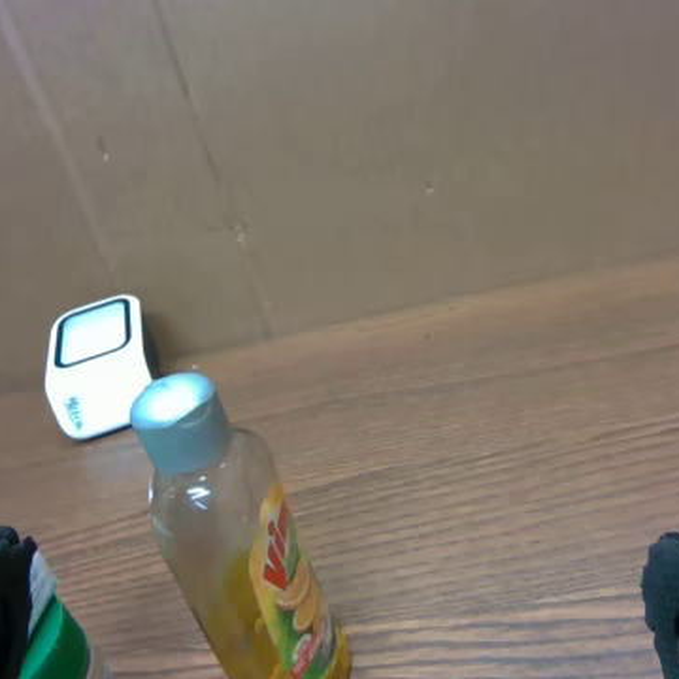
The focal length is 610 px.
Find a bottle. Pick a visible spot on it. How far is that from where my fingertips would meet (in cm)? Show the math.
Where the fingertips would meet: pixel (351, 562), depth ≈ 9.5 cm
Bottle: pixel (221, 521), depth ≈ 21.9 cm
Forward = object depth - fingertip depth = 21.9 - 9.5 = 12.4 cm
Right of the fingertips ≈ -4.7 cm
Down from the fingertips ≈ 3.1 cm
Straight-line distance = sqrt(forward^2 + right^2 + down^2) = sqrt(12.4^2 + (-4.7)^2 + 3.1^2) = 13.6 cm
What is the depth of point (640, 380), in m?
0.42
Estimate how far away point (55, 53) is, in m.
0.55
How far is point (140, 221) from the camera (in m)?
0.61
